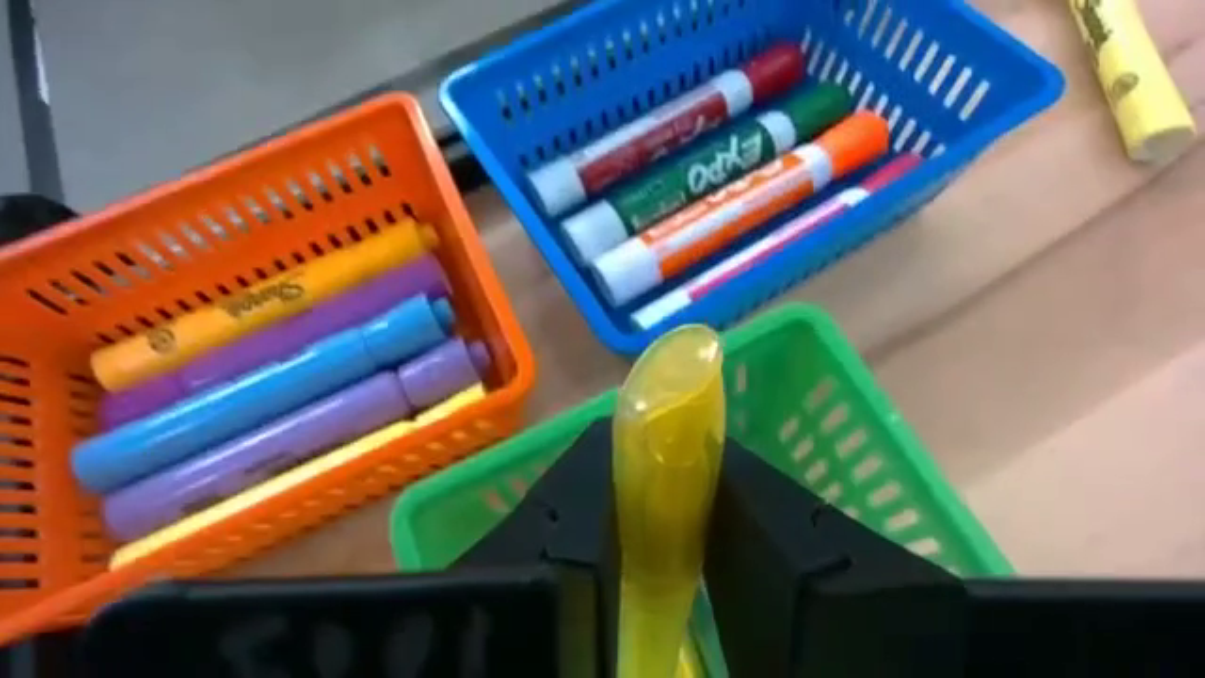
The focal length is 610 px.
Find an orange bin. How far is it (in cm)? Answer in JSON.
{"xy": [307, 194], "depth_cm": 20.2}
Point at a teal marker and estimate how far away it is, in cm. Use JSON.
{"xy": [755, 140], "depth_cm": 21.9}
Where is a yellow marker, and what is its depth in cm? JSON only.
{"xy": [1153, 113], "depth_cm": 21.5}
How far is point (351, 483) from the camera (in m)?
0.158
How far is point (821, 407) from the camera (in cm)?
15.7
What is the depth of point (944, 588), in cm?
3.9
